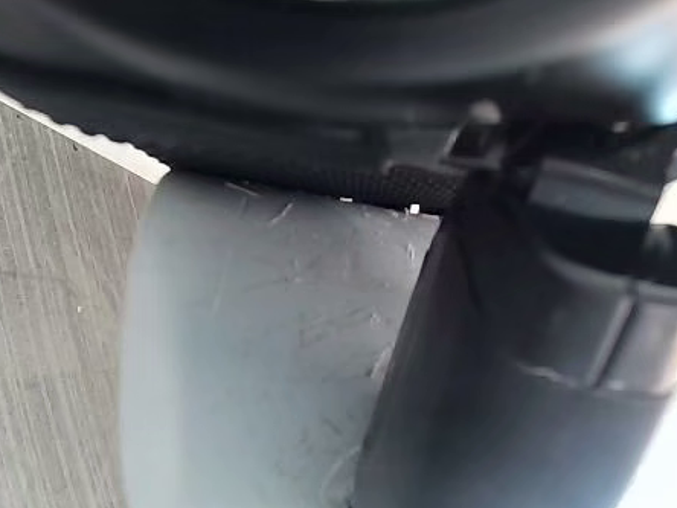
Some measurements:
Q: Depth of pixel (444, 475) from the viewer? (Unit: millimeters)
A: 61
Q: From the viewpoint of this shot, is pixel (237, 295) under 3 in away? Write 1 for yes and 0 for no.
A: 0
